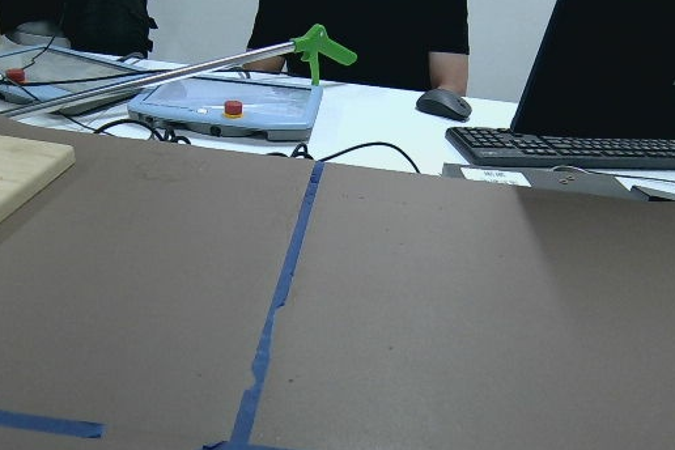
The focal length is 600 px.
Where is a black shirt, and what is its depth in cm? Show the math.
Location: (395, 17)
Opposite edges: (253, 30), (467, 30)
Size in the image = 467 − 253 = 214 px
Real size ≈ 49.8 cm
Depth = focal length × real size ÷ size in the image = 600 × 49.8 ÷ 214 = 139.6 cm
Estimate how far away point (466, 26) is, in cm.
140.0
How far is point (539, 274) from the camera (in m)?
0.50
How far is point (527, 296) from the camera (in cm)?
46.9
